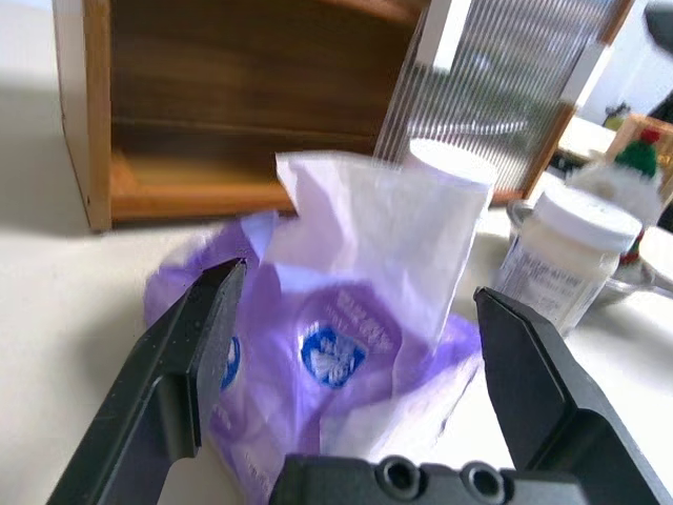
Distance of point x=542, y=322 from the lens?
A) 0.022 metres
B) 0.057 metres
C) 0.091 metres
D) 0.036 metres
Answer: C) 0.091 metres
How much is the distance from point x=602, y=33 to point x=133, y=276?
A) 0.426 metres
B) 0.243 metres
C) 0.138 metres
D) 0.749 metres
Answer: A) 0.426 metres
So how far is point x=517, y=163 from point x=634, y=330?
A) 0.345 metres
B) 0.059 metres
C) 0.106 metres
D) 0.191 metres
Answer: D) 0.191 metres
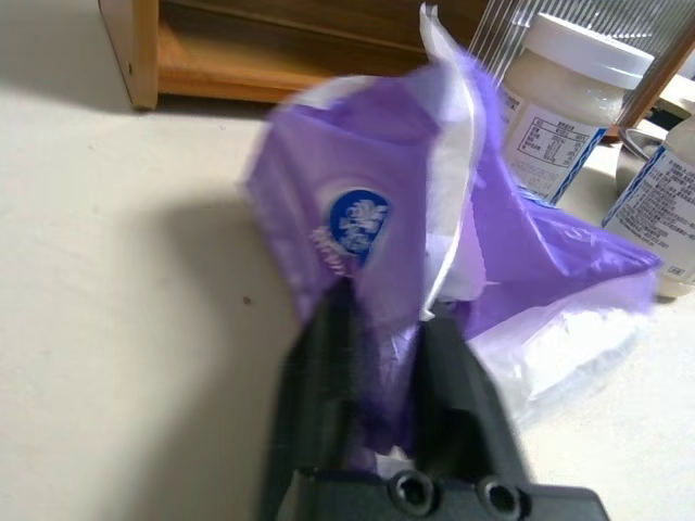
Distance of point x=586, y=237 from the lens?
A) 0.122 metres
B) 0.086 metres
Answer: A) 0.122 metres
How much is the distance from point x=96, y=147 to point x=10, y=410?
A) 0.061 metres
B) 0.122 metres
C) 0.030 metres
D) 0.244 metres
Answer: B) 0.122 metres
So how far is point x=586, y=237 from point x=670, y=185?
A) 0.118 metres
B) 0.042 metres
C) 0.071 metres
D) 0.026 metres
Answer: A) 0.118 metres
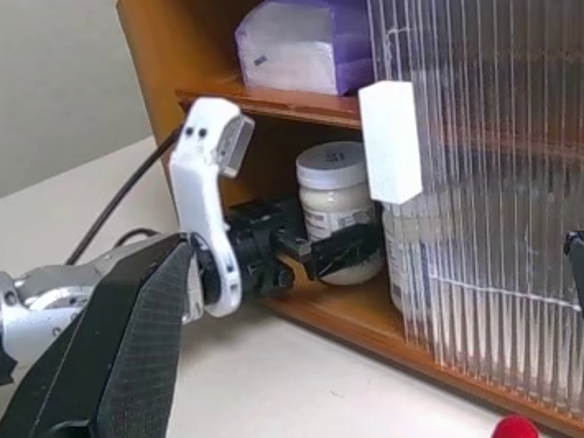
Distance of point x=509, y=267 from the lens?
A) 0.570 metres
B) 0.297 metres
Answer: B) 0.297 metres
How much is the distance from point x=397, y=127 to point x=420, y=135 in metres?
Answer: 0.015 metres.
So how far is point x=418, y=216 from point x=440, y=196 in metres?
Answer: 0.019 metres.
